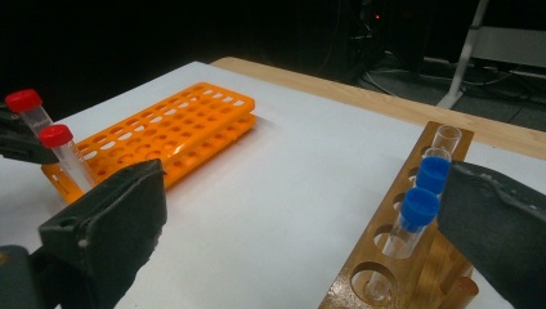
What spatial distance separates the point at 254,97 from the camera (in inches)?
19.43

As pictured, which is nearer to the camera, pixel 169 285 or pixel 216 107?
pixel 169 285

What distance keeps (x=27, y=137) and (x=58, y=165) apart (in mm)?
83

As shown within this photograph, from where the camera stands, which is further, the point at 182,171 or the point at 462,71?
the point at 462,71

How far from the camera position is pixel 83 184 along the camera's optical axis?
260mm

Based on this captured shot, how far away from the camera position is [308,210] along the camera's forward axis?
0.290 m

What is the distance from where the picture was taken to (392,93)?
170.7 centimetres

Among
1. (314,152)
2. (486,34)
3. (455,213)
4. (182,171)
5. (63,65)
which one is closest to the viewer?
(455,213)

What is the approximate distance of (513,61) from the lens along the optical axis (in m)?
1.313

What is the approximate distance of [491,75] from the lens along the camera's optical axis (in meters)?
1.698

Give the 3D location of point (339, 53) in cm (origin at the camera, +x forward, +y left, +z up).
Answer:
(157.6, -37.7, 56.7)

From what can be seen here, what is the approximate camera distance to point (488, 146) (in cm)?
33.6

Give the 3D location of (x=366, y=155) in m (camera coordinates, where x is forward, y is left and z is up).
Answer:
(0.346, -0.116, -0.002)

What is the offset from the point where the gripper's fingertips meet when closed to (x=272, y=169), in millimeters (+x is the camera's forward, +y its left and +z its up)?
(232, 9, -12)

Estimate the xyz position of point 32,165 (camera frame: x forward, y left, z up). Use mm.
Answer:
(401, 346, -17)

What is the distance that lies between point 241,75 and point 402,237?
0.493m

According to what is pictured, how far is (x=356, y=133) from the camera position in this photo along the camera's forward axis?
0.384 metres

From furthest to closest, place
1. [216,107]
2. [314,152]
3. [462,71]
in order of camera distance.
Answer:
[462,71]
[216,107]
[314,152]

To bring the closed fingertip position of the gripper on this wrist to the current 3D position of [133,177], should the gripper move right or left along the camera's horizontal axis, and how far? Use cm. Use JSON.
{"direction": "left", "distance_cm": 4.5}

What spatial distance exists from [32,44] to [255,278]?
101.6cm

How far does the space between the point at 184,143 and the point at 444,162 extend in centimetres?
26.1

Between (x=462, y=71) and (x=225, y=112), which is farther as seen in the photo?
(x=462, y=71)

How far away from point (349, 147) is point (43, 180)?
0.408 meters

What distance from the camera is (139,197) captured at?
71 millimetres

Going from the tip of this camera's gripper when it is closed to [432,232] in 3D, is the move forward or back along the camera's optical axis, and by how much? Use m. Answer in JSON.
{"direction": "forward", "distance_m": 0.049}

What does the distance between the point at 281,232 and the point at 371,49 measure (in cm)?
189.2

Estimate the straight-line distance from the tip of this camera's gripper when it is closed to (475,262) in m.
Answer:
0.063
